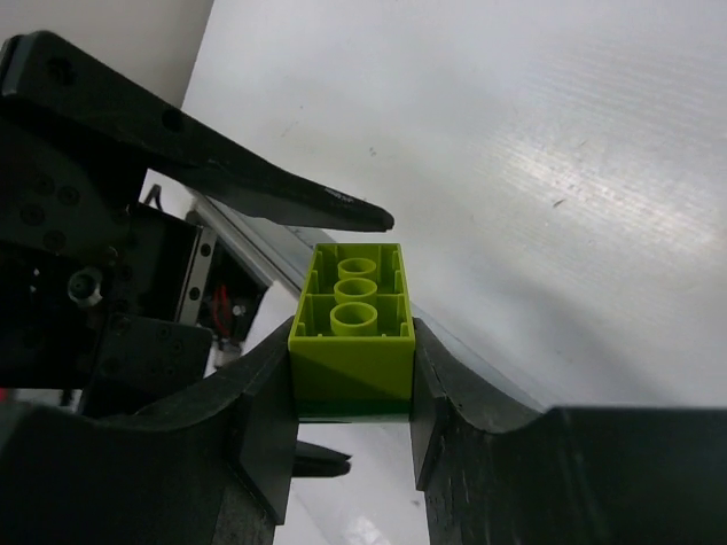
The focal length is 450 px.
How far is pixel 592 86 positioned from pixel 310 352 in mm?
241

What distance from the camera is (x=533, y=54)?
0.282 m

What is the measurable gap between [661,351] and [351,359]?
7.47 inches

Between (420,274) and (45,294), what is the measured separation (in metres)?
0.232

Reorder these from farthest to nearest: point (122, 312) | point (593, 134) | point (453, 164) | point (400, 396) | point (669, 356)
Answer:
point (453, 164) > point (593, 134) > point (669, 356) > point (122, 312) > point (400, 396)

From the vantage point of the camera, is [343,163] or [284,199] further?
[343,163]

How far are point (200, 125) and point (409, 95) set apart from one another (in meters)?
0.239

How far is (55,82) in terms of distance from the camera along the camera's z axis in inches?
4.98

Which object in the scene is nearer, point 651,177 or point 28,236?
point 28,236

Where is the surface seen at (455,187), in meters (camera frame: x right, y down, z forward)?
(0.065, -0.060, 0.315)

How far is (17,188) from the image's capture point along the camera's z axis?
13.3 cm

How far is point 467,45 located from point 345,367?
0.286 meters

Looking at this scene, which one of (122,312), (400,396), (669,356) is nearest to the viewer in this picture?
(400,396)

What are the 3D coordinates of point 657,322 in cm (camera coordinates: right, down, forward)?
(15.1, 2.6, 22.6)

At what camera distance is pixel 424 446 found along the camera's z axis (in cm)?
9.1

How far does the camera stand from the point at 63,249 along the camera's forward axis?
0.144m

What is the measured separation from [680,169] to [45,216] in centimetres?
27.5

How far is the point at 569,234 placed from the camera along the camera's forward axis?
259mm

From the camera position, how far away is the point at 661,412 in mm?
33

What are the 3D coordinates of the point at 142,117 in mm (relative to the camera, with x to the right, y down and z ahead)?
(-69, -48, 140)

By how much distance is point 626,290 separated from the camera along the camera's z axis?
23.6 cm

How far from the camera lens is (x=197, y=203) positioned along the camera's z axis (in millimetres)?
569

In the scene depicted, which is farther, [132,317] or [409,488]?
[409,488]
